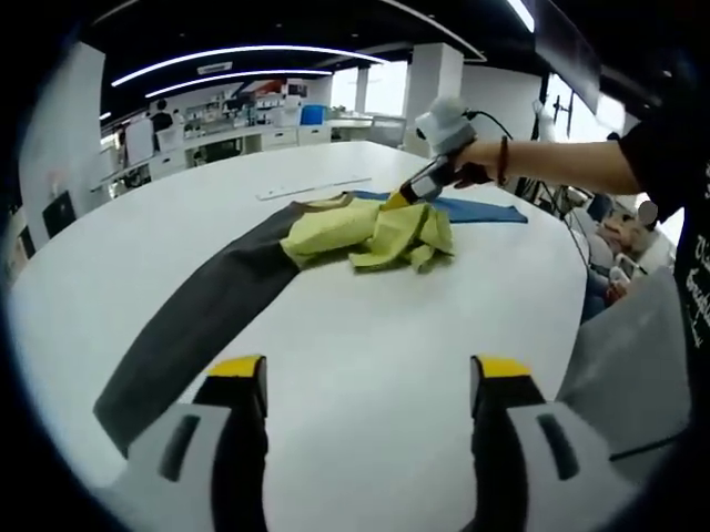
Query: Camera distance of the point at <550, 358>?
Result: Depth: 191 mm.
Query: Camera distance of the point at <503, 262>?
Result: Depth: 340 mm.
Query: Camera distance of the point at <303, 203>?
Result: Depth: 430 mm.
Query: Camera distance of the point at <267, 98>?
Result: Depth: 4457 mm.
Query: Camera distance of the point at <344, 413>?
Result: Depth: 154 mm.
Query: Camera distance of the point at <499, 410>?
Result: Depth: 64 mm.
